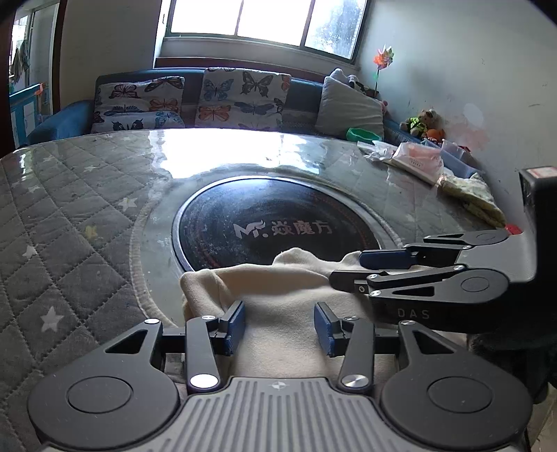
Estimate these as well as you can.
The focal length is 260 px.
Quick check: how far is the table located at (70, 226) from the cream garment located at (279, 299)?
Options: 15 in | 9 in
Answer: 9 in
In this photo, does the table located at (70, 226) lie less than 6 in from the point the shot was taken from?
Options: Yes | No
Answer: No
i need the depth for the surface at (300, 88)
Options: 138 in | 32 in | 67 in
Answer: 67 in
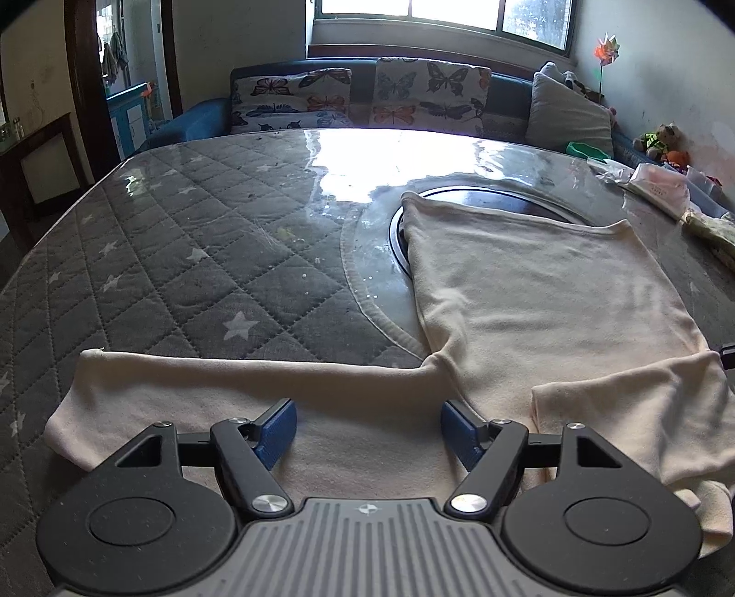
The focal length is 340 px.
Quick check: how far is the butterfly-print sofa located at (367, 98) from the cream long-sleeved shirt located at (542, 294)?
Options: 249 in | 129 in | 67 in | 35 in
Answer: 67 in
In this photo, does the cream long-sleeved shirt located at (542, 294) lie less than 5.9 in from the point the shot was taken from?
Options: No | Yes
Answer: No
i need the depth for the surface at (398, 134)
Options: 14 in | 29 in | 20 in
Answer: 20 in
